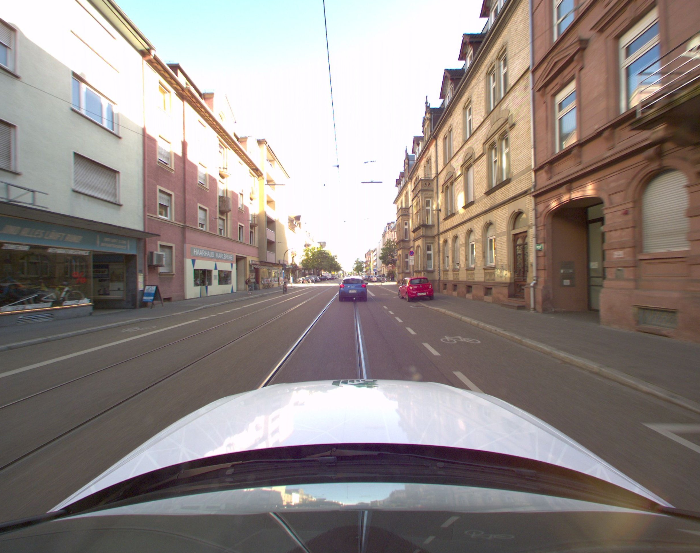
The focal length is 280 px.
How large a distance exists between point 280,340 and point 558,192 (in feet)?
32.4

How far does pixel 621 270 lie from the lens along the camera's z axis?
709 cm

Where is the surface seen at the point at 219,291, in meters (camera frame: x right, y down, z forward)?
(-10.83, 1.25, 23.17)

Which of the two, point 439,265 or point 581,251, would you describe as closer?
point 581,251

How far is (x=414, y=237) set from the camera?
2549 centimetres

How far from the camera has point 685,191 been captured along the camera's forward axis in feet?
18.5

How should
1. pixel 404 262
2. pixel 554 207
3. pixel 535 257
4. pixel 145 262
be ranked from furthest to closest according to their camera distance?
pixel 404 262, pixel 145 262, pixel 535 257, pixel 554 207

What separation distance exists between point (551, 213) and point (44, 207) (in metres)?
17.2

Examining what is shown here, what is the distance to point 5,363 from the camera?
17.6 ft

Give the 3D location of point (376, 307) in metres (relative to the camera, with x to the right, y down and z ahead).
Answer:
(1.26, 1.46, 13.30)

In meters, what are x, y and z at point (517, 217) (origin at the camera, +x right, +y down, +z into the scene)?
(7.24, -2.53, 11.96)

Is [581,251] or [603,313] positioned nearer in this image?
[603,313]

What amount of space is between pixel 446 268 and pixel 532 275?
1033 centimetres

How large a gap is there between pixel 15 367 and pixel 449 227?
20.1 m

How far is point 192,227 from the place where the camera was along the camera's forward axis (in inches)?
755

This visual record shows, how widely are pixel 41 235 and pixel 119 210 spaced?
3760 millimetres

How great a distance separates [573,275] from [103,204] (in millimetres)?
19448

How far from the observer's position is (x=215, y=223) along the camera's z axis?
22476 millimetres

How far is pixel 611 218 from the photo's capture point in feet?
24.0

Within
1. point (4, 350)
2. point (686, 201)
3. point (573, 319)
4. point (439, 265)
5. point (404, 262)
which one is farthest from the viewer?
point (404, 262)

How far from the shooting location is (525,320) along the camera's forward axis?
8588mm

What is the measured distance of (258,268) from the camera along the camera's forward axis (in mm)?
32842

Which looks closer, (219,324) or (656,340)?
(656,340)
